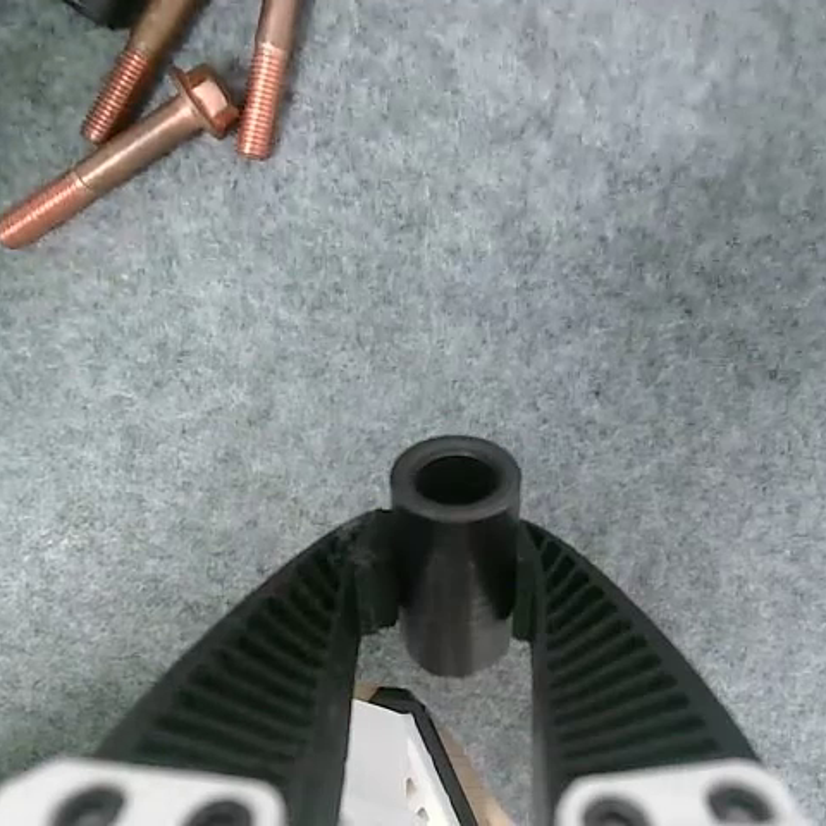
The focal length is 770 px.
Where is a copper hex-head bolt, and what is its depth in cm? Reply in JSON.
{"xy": [200, 107], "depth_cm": 20.5}
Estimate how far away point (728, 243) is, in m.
0.24
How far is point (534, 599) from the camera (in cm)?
11.4
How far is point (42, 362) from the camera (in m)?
0.23
